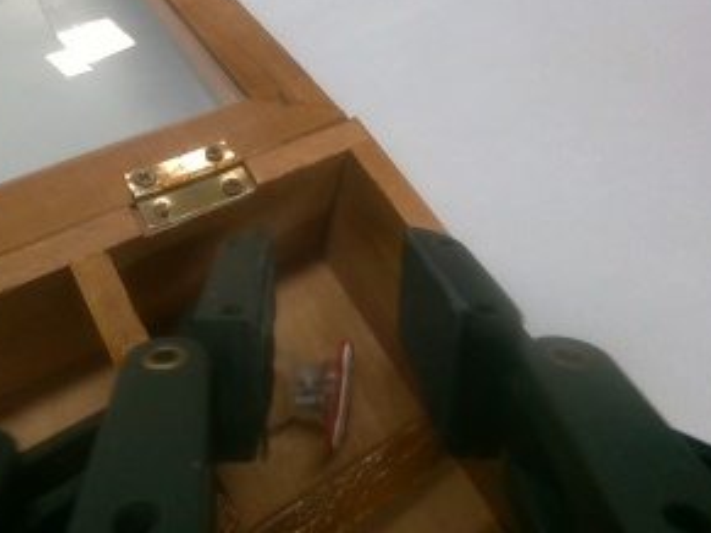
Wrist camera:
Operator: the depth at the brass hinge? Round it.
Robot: ~11 cm
